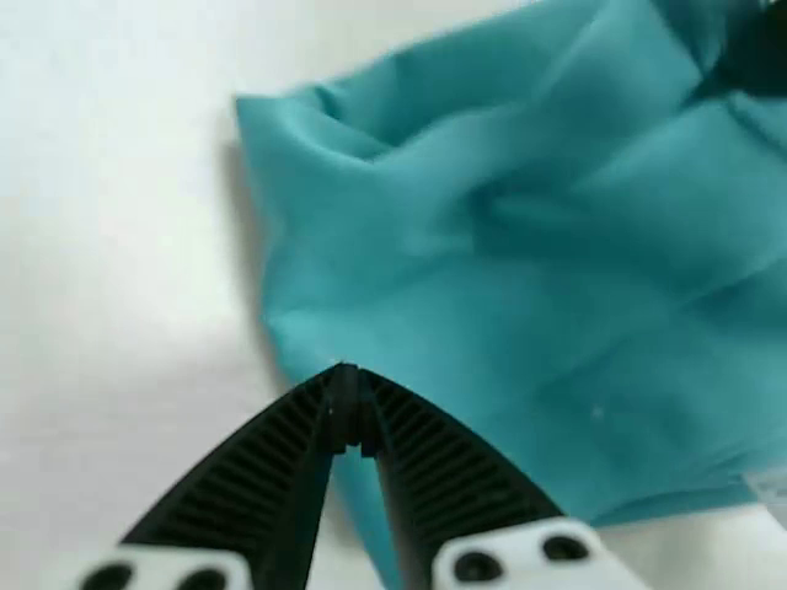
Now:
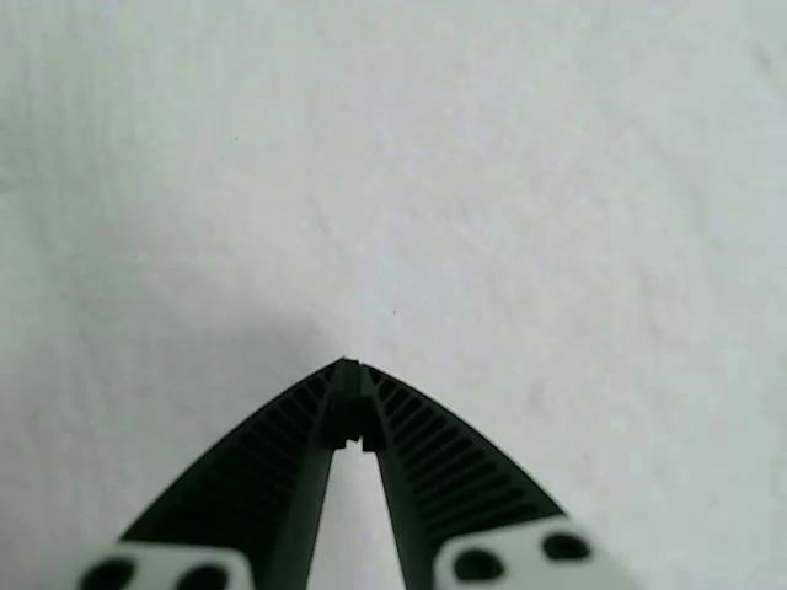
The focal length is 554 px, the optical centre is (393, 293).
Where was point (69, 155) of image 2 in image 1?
out of view
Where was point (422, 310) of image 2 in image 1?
hidden
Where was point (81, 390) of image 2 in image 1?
out of view
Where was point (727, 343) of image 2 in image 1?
hidden
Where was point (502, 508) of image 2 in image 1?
on the gripper
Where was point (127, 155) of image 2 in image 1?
out of view
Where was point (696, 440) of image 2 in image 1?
hidden
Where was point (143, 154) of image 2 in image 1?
out of view
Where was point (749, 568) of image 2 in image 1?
out of view
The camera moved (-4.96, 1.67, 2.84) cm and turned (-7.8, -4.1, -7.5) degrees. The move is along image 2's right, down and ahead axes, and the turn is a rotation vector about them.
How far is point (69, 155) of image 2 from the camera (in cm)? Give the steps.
In image 1: out of view, so can't triangulate
Estimated depth ≈ 16.0 cm
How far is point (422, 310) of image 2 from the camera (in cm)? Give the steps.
In image 1: hidden, so can't triangulate
Estimated depth ≈ 15.0 cm
